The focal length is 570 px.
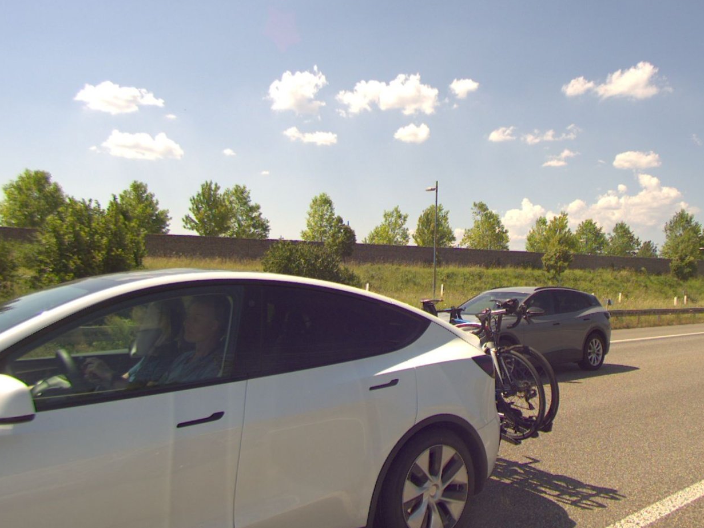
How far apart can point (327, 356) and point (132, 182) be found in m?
65.5

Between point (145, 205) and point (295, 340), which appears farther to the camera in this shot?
point (145, 205)

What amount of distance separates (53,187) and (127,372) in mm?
57922

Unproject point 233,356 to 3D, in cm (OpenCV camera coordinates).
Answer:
(-74, 56, 368)

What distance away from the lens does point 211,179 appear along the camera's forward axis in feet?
151

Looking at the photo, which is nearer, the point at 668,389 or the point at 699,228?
the point at 668,389

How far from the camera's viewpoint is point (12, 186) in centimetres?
5478

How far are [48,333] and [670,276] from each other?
2782 inches

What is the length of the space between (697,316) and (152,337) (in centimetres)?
3085

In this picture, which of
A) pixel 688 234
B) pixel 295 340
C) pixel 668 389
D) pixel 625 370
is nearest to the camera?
pixel 295 340

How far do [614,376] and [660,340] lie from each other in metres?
8.77

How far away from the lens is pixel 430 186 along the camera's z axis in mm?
30487

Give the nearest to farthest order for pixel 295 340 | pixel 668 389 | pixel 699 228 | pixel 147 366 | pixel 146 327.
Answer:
pixel 146 327, pixel 295 340, pixel 147 366, pixel 668 389, pixel 699 228

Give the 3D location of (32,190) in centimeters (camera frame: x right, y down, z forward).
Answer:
(-2881, -640, 5512)

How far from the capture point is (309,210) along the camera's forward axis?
74.3m

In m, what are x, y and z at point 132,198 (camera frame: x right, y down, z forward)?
(-23.50, -6.75, 64.44)

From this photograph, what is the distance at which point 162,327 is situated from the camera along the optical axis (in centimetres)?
258

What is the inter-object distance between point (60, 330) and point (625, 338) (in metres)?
17.4

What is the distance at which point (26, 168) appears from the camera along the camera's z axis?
6180 cm

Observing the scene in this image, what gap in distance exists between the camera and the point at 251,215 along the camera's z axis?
2689 inches

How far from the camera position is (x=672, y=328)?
70.9 feet

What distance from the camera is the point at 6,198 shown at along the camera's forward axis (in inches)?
2334

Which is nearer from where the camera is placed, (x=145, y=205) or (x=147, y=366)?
(x=147, y=366)
